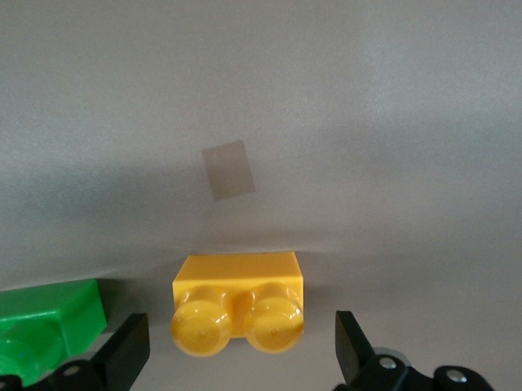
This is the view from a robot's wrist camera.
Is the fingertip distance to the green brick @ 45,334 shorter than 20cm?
Yes
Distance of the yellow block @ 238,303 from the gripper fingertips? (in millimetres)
20
